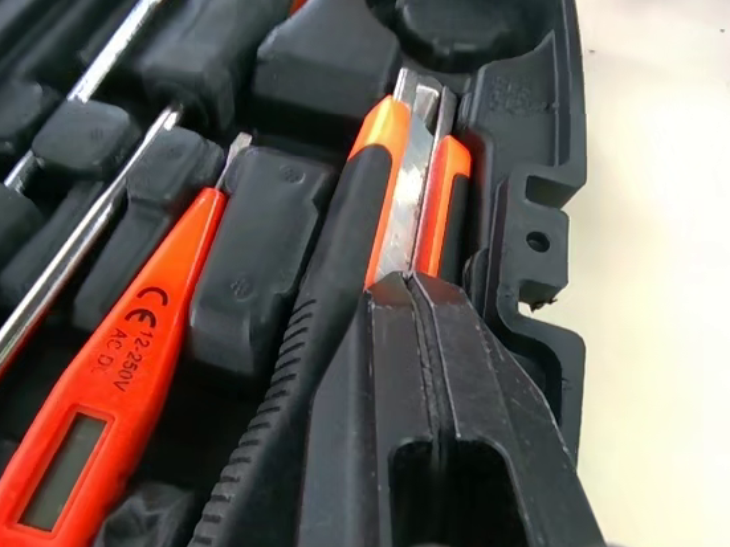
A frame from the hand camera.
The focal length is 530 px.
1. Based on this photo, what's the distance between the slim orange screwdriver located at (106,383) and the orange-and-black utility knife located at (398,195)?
65 mm
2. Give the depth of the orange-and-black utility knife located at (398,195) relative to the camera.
109 mm
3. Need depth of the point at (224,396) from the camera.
99 mm
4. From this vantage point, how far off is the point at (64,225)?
103 mm
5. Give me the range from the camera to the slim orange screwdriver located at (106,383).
86 mm
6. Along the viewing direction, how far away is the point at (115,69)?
128 mm
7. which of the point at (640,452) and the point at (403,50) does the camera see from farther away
the point at (403,50)
